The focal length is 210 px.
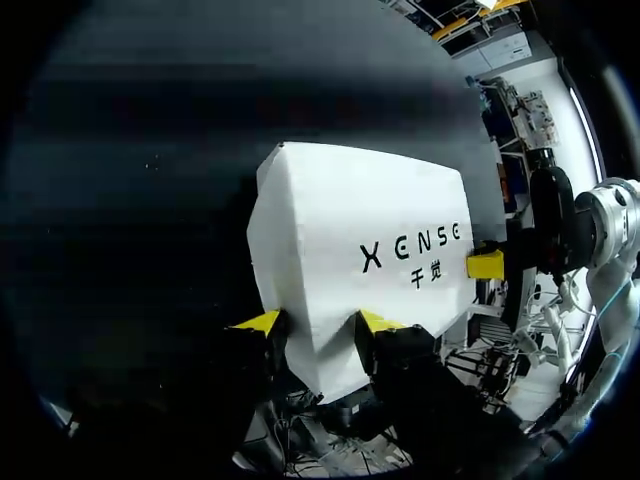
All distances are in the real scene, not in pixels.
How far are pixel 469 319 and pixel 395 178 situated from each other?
5.643 ft

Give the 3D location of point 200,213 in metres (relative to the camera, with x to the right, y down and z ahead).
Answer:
(-0.072, -0.013, 0.110)

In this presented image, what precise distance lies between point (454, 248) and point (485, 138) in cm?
51.0

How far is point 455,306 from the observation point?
0.159 meters

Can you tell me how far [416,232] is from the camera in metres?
0.131

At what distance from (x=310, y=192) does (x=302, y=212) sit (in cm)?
1.1

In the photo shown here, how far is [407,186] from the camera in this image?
0.426 ft

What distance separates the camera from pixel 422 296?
0.133 metres

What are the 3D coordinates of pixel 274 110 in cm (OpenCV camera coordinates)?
(-3.5, -9.2, 13.4)

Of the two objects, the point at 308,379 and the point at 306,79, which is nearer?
the point at 308,379

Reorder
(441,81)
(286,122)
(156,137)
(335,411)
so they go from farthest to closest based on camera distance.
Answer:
(335,411) → (441,81) → (286,122) → (156,137)

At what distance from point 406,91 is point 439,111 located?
3.55 inches

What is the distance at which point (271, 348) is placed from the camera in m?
0.078

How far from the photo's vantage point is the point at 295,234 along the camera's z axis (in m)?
0.094

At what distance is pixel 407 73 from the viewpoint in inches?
9.14

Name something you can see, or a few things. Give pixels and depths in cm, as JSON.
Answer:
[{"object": "box", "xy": [349, 261], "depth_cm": 10.6}]

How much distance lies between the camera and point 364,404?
704 millimetres

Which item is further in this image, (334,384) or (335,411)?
(335,411)
